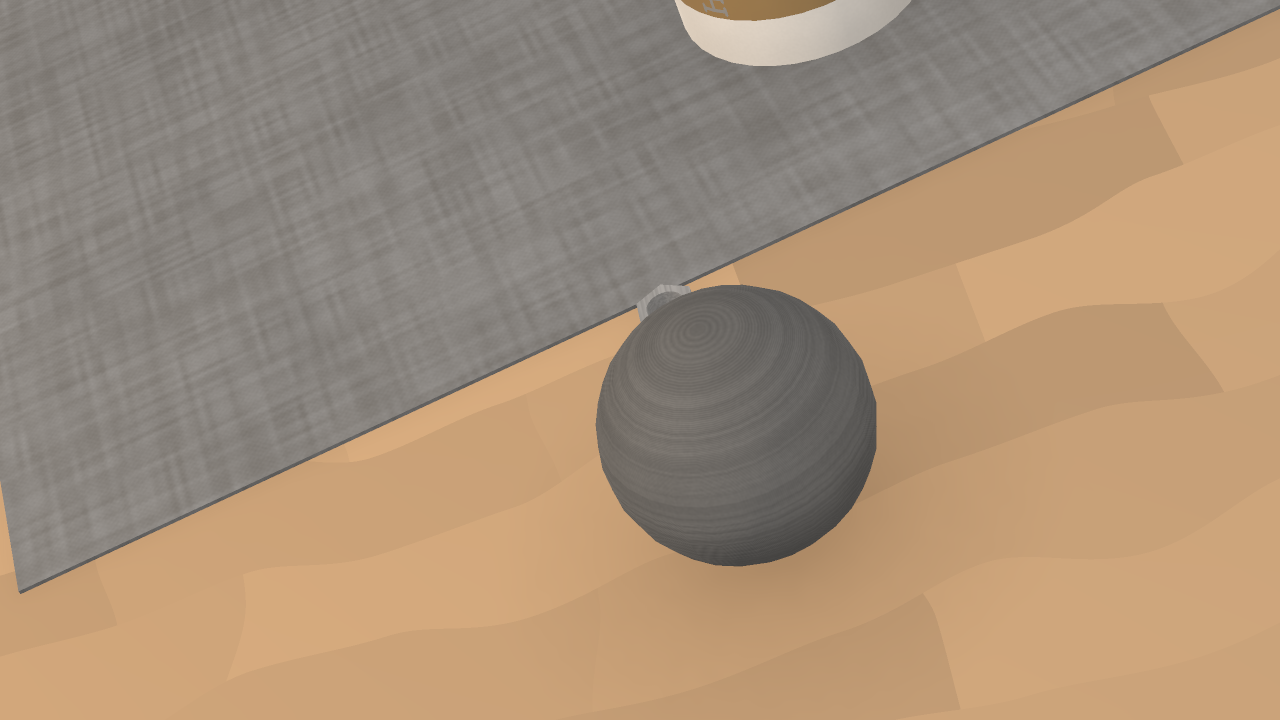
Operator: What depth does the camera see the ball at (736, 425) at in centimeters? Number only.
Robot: 45.6
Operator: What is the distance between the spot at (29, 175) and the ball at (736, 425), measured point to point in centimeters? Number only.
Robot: 29.3
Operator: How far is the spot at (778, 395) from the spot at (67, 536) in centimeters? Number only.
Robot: 19.6
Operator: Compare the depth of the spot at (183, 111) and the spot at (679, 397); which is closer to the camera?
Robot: spot at (679, 397)
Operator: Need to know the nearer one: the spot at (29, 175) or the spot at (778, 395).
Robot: spot at (778, 395)
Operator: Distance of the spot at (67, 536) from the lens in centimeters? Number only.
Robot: 56.4
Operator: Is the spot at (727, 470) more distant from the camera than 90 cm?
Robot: no
